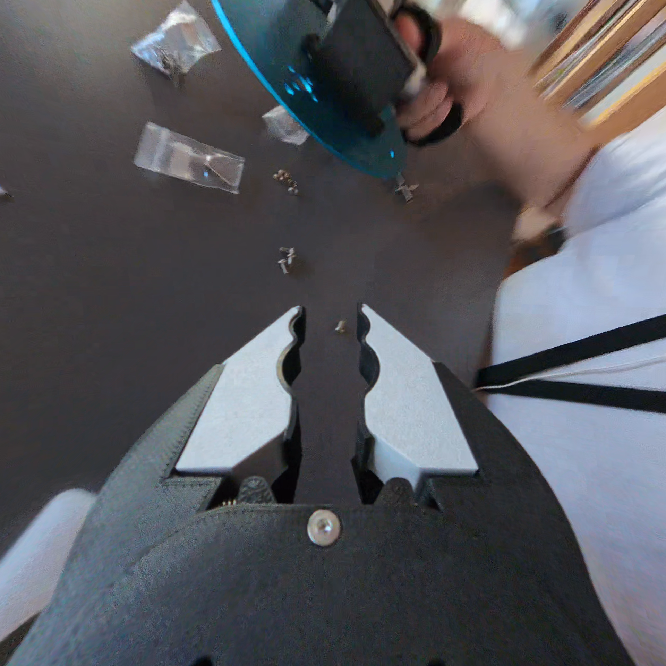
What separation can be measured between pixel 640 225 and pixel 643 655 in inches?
11.34

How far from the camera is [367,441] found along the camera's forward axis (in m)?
0.071

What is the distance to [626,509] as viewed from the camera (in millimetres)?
175

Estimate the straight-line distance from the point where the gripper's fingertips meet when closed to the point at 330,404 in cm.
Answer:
6.6

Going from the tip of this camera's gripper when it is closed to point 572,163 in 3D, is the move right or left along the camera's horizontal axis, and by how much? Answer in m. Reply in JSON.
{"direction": "right", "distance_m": 0.260}

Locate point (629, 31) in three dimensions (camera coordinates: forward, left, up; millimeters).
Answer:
(2799, -2969, 3021)

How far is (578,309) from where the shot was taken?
0.772ft

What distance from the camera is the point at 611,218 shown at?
274 mm

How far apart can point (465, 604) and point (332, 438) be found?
0.440 feet

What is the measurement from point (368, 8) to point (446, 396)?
0.160 m

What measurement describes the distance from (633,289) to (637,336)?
0.131 ft

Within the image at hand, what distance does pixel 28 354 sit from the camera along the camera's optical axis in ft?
0.425

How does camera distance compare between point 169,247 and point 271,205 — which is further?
point 271,205

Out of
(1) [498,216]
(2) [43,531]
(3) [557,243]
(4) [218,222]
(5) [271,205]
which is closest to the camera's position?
(2) [43,531]

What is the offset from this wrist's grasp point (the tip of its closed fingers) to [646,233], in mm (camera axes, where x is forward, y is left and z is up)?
(70, -250, 65)

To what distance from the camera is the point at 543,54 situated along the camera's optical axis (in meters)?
4.516

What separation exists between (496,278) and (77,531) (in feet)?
1.216

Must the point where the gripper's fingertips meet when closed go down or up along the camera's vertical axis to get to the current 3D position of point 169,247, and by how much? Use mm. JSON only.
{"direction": "up", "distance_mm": 39}

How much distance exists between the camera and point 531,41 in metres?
4.836

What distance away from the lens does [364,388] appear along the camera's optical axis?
0.634 ft

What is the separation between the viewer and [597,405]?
0.664 ft

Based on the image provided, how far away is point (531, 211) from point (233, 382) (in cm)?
290.3

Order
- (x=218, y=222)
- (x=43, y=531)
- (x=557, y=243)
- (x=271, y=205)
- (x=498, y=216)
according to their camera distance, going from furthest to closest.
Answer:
(x=557, y=243)
(x=498, y=216)
(x=271, y=205)
(x=218, y=222)
(x=43, y=531)

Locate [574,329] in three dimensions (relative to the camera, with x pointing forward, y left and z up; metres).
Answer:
(0.230, -0.199, 0.003)

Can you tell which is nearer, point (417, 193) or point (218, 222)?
point (218, 222)

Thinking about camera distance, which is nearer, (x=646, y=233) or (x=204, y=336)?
(x=204, y=336)

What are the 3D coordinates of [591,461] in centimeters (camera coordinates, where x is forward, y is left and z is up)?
(19.4, -17.9, -8.9)
